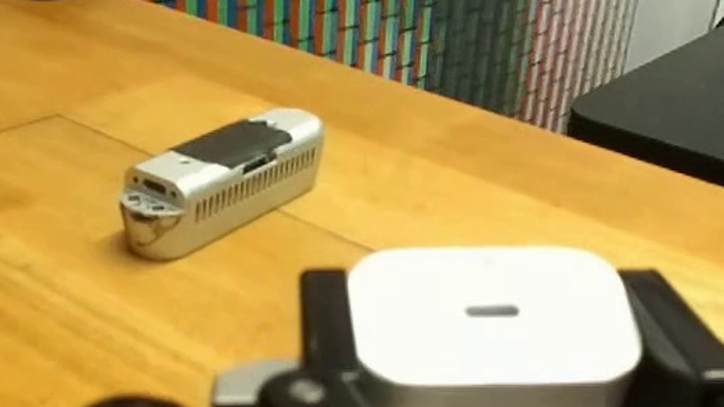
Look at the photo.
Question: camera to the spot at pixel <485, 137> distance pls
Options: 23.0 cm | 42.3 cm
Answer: 42.3 cm

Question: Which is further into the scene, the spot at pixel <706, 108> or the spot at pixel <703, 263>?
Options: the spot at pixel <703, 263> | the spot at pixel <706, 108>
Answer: the spot at pixel <706, 108>

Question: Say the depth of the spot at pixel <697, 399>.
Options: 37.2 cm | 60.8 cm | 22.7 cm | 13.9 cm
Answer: 13.9 cm

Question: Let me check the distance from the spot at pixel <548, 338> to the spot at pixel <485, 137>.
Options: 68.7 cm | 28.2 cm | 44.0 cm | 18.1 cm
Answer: 28.2 cm

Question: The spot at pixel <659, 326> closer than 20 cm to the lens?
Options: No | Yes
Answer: Yes

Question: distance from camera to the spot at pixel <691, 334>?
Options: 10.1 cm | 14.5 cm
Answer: 14.5 cm

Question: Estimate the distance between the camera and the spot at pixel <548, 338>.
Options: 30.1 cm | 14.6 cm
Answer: 14.6 cm

